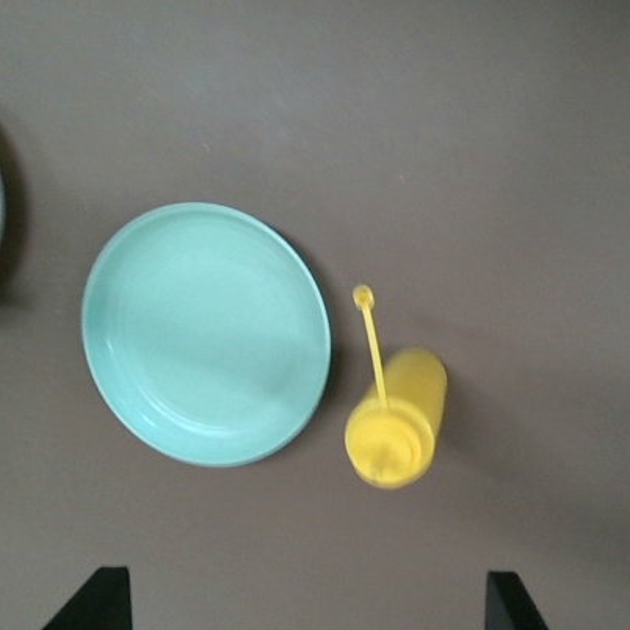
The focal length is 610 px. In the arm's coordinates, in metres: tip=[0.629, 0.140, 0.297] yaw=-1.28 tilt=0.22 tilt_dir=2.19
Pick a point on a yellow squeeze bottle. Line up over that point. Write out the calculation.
Yellow squeeze bottle: at (392, 427)
Where the gripper would land: (390, 425)
Offset right in the picture ≈ 0.002 m
Offset up in the picture ≈ -0.001 m
Picture right, in the arm's axes = (cos(yaw), sin(yaw)) = (cos(-1.28), sin(-1.28)) = (0.287, -0.958)
Picture up, in the arm's axes = (-sin(yaw), cos(yaw)) = (0.958, 0.287)
Move = offset right · picture right + offset up · picture up = 0.002 · (0.287, -0.958) + (-0.001) · (0.958, 0.287) = (0.000, -0.002) m
Target = tip + move = (0.629, 0.140) + (0.000, -0.002) = (0.629, 0.138) m
Distance to move = √(0.000² + (-0.002)²) = 0.002 m
Lined up before moving (within 0.02 m)? 0.002 < 0.02, so yes
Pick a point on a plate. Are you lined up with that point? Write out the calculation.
Plate: at (209, 340)
Where the gripper would land: (390, 425)
Offset right in the picture ≈ -0.160 m
Offset up in the picture ≈ 0.021 m
Picture right, in the arm's axes = (cos(yaw), sin(yaw)) = (cos(-1.28), sin(-1.28)) = (0.287, -0.958)
Picture up, in the arm's axes = (-sin(yaw), cos(yaw)) = (0.958, 0.287)
Move = offset right · picture right + offset up · picture up = -0.160 · (0.287, -0.958) + 0.021 · (0.958, 0.287) = (-0.026, 0.159) m
Target = tip + move = (0.629, 0.140) + (-0.026, 0.159) = (0.603, 0.299) m
Distance to move = √((-0.026)² + 0.159²) = 0.161 m
Lined up (within 0.02 m)? 0.161 ≥ 0.02, so no
